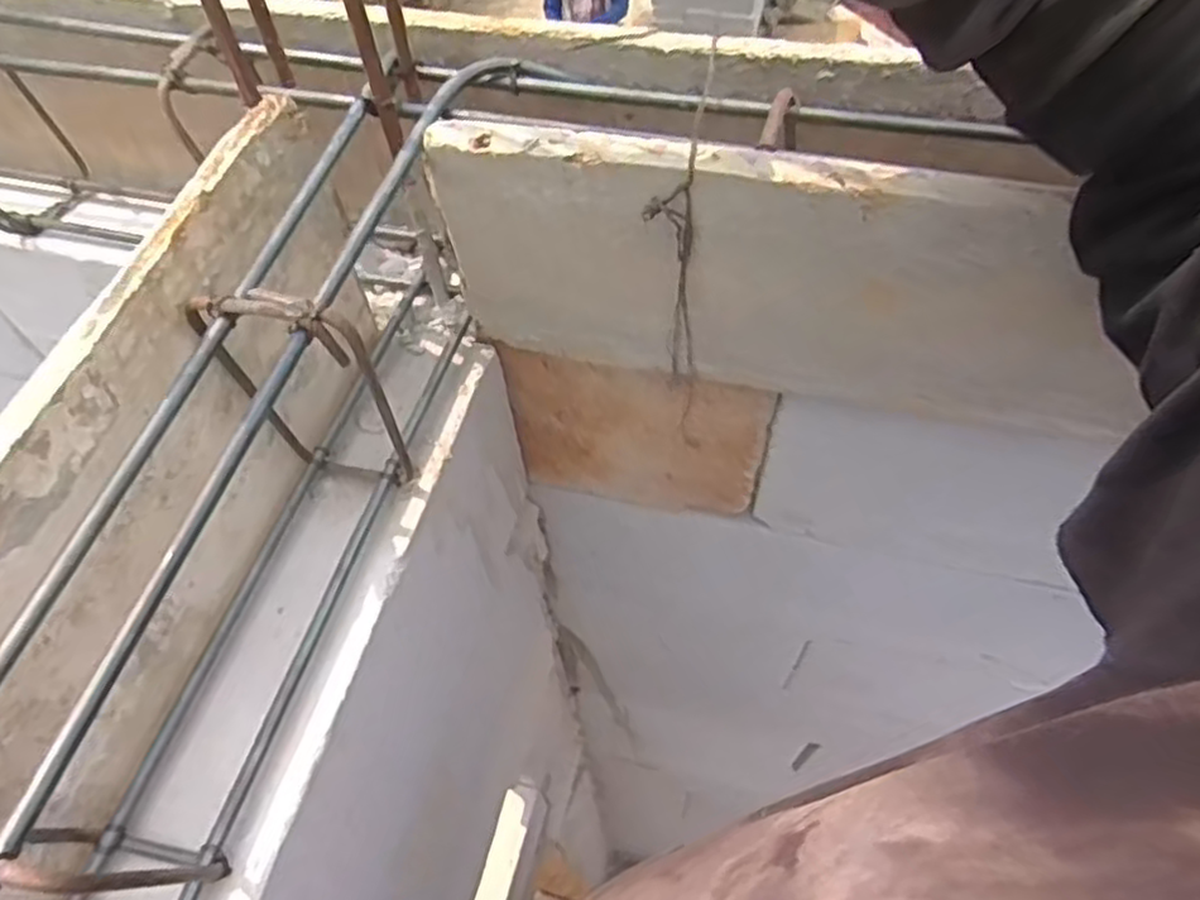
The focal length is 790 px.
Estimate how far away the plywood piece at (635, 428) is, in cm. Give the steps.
Endpoints: (508, 399), (767, 446)
True size ≈ 19.3 cm
Apparent size = √((767 − 508)² + (446 − 399)²) = 263 px
Depth = focal length × true size ÷ apparent size = 790 × 19.3 ÷ 263 = 58.0 cm
